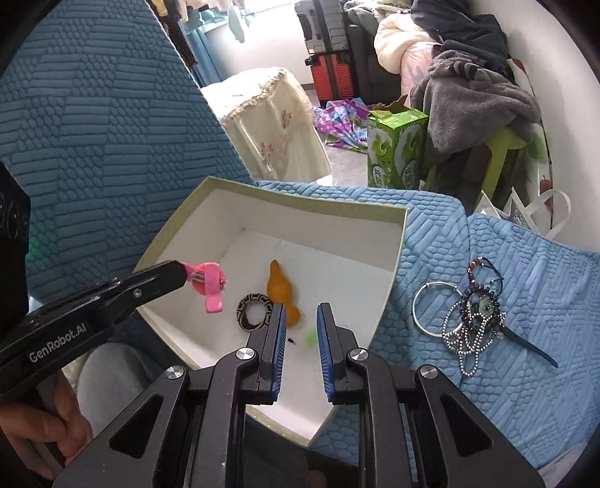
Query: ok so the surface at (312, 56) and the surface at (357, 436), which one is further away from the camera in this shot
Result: The surface at (312, 56)
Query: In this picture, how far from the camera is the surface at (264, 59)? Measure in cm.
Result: 155.4 cm
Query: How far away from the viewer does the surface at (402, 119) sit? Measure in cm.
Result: 54.6 cm
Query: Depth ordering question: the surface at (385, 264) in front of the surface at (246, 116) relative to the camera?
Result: Yes
